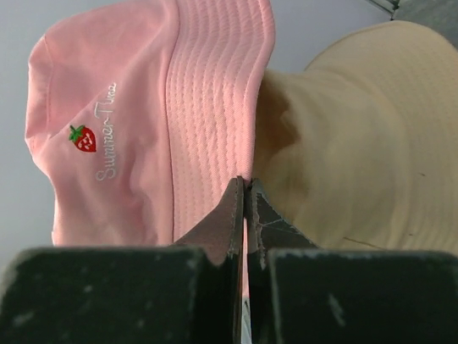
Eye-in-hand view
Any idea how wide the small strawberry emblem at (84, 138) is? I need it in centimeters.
1.8
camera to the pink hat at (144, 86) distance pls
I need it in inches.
8.1
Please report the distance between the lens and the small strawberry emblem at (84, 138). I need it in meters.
0.209
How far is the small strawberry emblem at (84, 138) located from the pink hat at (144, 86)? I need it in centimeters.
5.1
